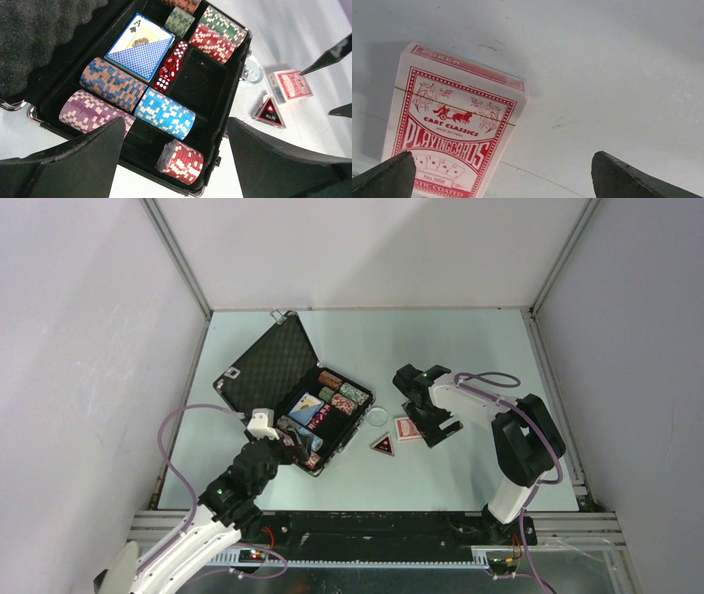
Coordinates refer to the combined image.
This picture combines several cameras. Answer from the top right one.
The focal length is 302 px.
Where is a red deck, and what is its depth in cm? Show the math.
Pixel: (453, 134)
Edges: (391, 109), (505, 148)
Span in the image = sqrt((505 - 391)**2 + (148 - 109)**2) = 120 px
Physical span ~ 6.5 cm
Depth = focal length * physical span / span in the image = 302 * 6.5 / 120 = 16.4 cm
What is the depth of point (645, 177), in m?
0.106
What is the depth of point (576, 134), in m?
0.186
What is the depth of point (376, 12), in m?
0.149
